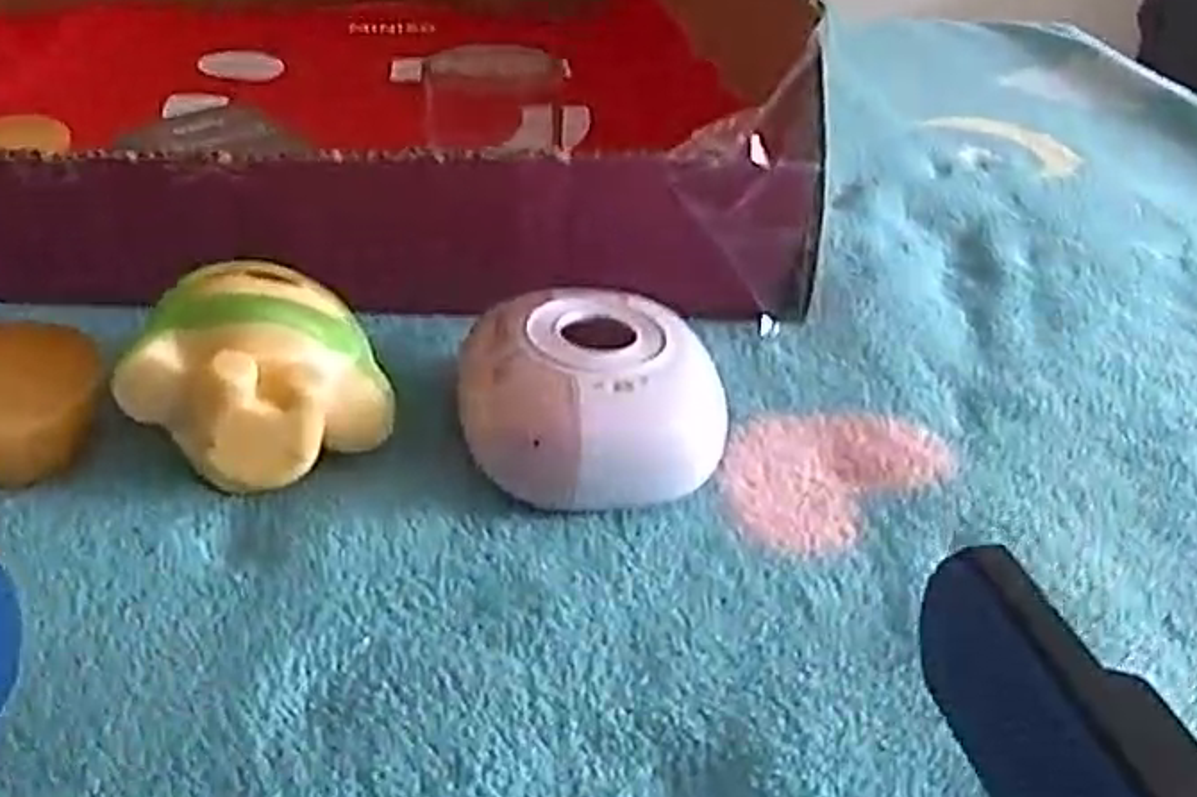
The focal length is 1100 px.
<question>If the image were flipped only top to bottom, which side of the green-yellow toy would the amber puck be on, right or left?</question>
<answer>left</answer>
<question>Is the horizontal gap from the green-yellow toy to the left edge bigger than half the image width?</question>
<answer>no</answer>
<question>If paper is unrolled rightward across the image from beyond both, which of the amber puck or the pink dome vanishes under it first?</question>
<answer>the amber puck</answer>
